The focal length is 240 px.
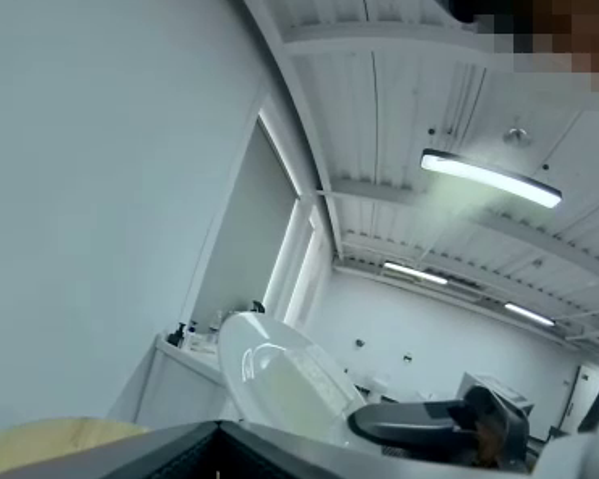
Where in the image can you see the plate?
[284,378]

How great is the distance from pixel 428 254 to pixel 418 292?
0.929m

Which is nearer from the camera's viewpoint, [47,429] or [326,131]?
[47,429]

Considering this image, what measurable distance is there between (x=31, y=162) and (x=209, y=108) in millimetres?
895

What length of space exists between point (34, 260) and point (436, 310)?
561.9 centimetres

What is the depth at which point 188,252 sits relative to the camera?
1.164 metres

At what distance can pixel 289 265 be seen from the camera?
9.550ft

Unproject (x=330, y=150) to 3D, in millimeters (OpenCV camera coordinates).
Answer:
(344, -941, 2732)

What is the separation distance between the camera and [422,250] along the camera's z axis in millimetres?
4254

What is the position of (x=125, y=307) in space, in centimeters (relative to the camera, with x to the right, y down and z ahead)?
(-70.7, 25.4, 80.1)

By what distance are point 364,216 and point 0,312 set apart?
405.9 cm

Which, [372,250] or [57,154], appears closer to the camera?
[57,154]

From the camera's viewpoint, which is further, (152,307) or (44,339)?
(152,307)

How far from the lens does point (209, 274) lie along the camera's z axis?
5.112ft

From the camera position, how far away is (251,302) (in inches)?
91.63

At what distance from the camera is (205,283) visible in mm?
1533

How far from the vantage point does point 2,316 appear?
33.9 cm

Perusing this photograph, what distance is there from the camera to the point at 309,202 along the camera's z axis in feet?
10.317
